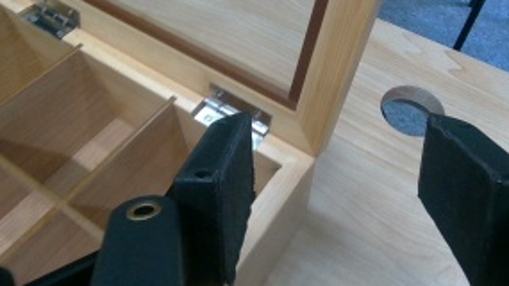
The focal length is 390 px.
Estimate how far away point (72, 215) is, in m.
0.166
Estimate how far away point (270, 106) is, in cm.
18.7
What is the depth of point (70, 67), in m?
0.217
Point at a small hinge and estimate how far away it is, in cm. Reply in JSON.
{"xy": [49, 15], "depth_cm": 23.3}
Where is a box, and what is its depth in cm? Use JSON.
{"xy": [140, 36], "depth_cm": 20.8}
